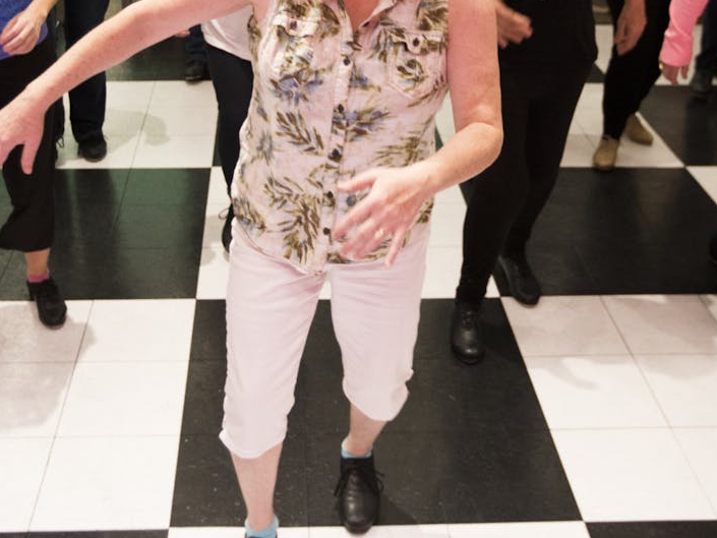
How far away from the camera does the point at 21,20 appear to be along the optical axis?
2140mm

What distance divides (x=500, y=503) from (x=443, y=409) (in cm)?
33

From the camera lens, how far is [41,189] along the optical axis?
2.55 meters

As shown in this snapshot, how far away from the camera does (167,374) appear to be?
2.56 metres

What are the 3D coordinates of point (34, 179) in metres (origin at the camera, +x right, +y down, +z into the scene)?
(-0.84, -0.23, 2.51)

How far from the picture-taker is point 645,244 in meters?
3.29

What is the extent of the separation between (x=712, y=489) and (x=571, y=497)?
0.32 m

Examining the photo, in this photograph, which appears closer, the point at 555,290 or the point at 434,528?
the point at 434,528

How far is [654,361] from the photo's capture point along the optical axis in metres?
2.73

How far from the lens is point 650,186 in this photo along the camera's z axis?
11.9 ft

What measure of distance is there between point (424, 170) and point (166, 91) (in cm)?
313

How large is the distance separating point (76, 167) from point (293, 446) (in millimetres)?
1721

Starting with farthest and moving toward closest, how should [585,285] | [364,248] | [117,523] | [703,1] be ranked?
[585,285] → [703,1] → [117,523] → [364,248]

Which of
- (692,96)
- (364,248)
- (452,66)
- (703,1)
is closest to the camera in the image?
(364,248)

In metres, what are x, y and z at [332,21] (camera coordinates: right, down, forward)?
(-0.04, -0.37, 1.45)

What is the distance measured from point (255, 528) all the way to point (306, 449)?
1.31 feet

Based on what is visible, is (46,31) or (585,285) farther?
(585,285)

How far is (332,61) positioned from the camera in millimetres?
1457

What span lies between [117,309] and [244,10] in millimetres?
925

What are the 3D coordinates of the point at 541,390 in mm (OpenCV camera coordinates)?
(462, 304, 2606)

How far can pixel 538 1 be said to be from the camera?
2.36m

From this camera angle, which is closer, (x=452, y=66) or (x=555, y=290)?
(x=452, y=66)

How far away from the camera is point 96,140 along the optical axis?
3.67m
